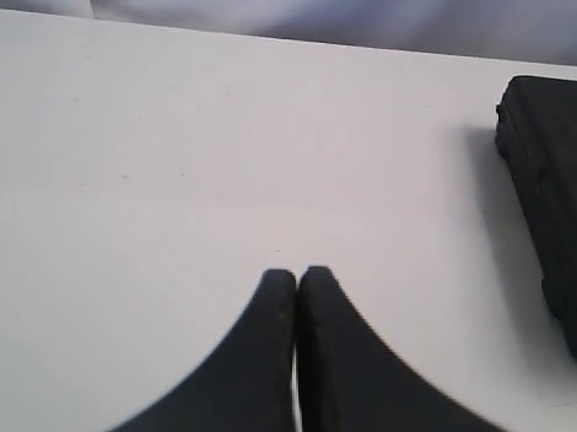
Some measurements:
I'm trying to tell which is farther from the camera, pixel (389, 242) or pixel (4, 350).
1: pixel (4, 350)
2: pixel (389, 242)
Answer: 2: pixel (389, 242)
I'm trying to tell which is farther from the camera, pixel (280, 70) or pixel (117, 420).
1: pixel (280, 70)
2: pixel (117, 420)
Answer: 1: pixel (280, 70)
I'm trying to tell which is farther from the camera, pixel (242, 109) or pixel (20, 210).
1: pixel (242, 109)
2: pixel (20, 210)
Answer: 1: pixel (242, 109)
How far from pixel (458, 285) is pixel (280, 70)?
1: 320 millimeters
2: 527 millimeters
3: 194 millimeters
Answer: 1: 320 millimeters
Checking: how far is pixel (458, 285) from my camera right now?
1: 166 millimeters
2: 381 millimeters
3: 110 millimeters
4: 252 millimeters
Answer: 2: 381 millimeters
For the log: distance between pixel (20, 210) and pixel (242, 109)?
1: 139 millimeters
2: 210 millimeters
Answer: 2: 210 millimeters
What's the distance between pixel (389, 242) and pixel (4, 350)?
1: 335 millimeters
2: 238 millimeters
3: 471 millimeters
4: 169 millimeters
Answer: 2: 238 millimeters
